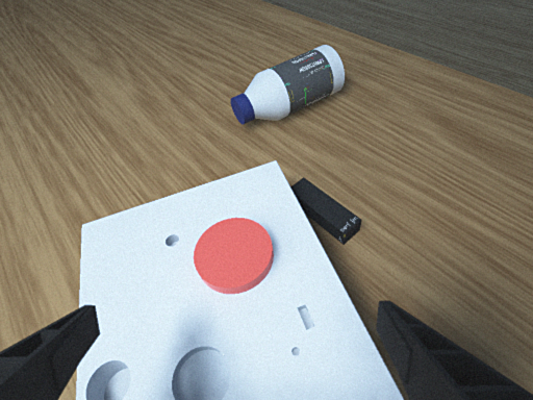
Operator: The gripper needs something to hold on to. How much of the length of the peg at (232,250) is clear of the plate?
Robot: 1 centimeter
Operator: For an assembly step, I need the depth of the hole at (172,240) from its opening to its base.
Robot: 1 centimeter
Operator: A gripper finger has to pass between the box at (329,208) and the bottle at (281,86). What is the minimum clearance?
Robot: 9 centimeters
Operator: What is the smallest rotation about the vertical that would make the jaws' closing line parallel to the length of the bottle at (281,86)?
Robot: 30°
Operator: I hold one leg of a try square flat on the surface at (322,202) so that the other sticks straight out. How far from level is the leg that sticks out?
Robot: 90°
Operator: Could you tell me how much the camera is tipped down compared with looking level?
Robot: 51°
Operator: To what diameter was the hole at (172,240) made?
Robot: 1 centimeter
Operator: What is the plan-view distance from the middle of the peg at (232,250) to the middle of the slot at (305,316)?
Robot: 6 centimeters
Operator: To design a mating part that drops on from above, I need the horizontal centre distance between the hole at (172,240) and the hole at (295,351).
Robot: 11 centimeters
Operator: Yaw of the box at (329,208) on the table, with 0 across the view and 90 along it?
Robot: 50°
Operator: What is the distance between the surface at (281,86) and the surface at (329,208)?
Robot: 14 centimeters
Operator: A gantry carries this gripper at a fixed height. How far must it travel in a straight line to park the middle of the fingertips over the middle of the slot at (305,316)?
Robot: 3 centimeters
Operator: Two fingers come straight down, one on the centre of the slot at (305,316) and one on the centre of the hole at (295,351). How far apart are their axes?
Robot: 2 centimeters
